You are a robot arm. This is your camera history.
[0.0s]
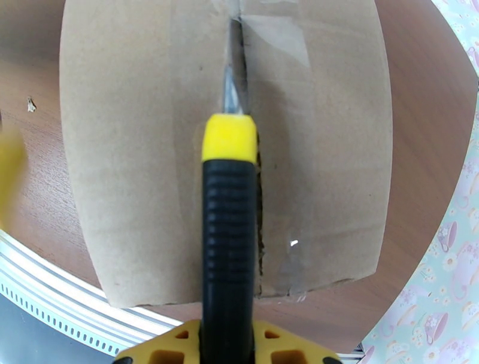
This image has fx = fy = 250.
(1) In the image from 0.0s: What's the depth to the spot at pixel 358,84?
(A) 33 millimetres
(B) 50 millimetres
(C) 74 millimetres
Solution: C
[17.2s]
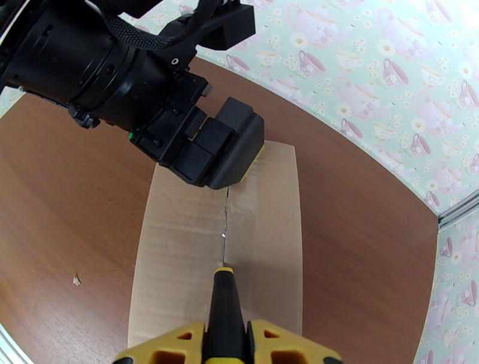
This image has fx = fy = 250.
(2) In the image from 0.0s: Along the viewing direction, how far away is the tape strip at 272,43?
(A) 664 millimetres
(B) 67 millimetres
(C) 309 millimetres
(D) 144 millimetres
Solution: B
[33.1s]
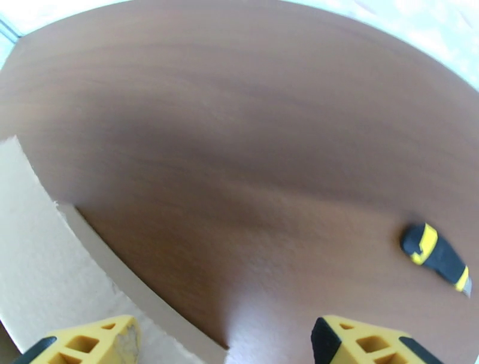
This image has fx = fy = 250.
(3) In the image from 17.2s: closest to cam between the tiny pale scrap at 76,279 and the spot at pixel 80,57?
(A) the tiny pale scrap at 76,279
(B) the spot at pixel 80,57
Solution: B
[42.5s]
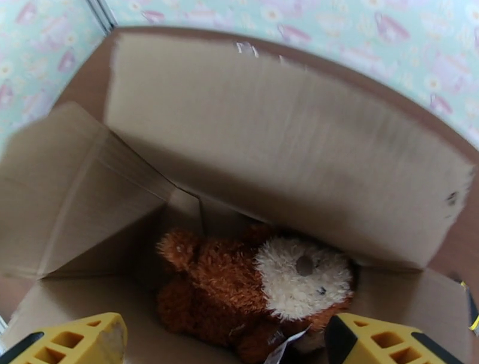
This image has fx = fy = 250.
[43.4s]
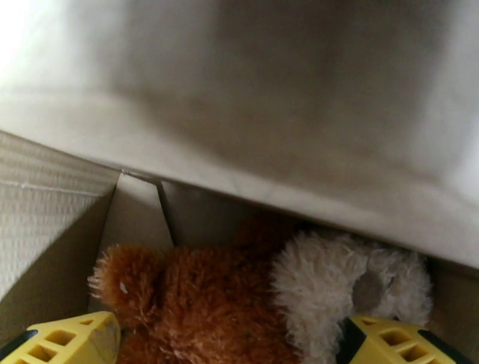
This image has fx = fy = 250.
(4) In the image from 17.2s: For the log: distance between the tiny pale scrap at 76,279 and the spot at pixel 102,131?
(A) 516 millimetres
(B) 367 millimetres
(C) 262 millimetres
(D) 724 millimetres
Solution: C
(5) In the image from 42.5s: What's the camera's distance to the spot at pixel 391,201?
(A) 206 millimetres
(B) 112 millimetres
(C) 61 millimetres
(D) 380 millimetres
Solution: B
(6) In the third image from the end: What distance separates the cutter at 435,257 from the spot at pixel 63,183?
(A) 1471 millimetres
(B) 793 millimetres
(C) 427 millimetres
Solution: C
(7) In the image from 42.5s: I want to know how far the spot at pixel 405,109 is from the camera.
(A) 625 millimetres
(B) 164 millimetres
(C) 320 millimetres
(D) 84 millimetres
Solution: C
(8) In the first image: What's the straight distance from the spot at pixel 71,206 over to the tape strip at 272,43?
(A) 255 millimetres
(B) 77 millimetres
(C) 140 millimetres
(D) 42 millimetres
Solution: A
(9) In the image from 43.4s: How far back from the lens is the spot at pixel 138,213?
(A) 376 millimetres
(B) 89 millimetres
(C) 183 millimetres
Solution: C
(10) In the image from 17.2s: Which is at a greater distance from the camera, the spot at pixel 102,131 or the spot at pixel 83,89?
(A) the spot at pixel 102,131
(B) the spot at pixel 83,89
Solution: A
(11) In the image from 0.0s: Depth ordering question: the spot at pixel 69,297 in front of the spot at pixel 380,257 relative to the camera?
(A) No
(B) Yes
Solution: B
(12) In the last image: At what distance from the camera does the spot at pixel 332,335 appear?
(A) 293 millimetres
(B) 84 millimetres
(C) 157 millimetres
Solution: B
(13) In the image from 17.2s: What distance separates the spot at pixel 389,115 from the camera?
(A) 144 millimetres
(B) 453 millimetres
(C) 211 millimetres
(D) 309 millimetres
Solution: B
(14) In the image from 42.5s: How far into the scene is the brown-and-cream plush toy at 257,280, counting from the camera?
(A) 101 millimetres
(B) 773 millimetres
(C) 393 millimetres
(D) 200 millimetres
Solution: D
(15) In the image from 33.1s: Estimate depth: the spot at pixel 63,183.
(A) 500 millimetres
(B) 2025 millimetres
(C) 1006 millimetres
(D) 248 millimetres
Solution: D
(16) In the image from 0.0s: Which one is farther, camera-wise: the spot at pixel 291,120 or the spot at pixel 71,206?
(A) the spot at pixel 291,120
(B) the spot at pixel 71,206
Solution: B
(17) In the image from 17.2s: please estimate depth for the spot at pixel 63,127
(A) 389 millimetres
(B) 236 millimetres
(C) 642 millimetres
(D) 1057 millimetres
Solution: A
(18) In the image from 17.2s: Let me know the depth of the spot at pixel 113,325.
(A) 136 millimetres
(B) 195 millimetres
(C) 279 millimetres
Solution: C
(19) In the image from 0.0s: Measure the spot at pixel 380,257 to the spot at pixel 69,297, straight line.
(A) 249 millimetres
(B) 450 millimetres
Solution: B
